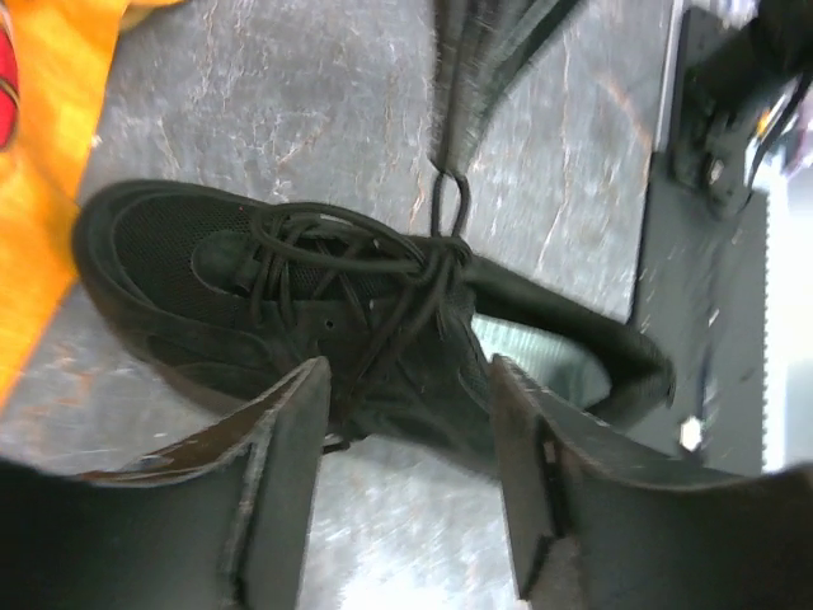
Measured against the claw, the shoe at column 224, row 289 lies left.
From the lens, the shoe at column 224, row 289 is about 20.5 centimeters away.
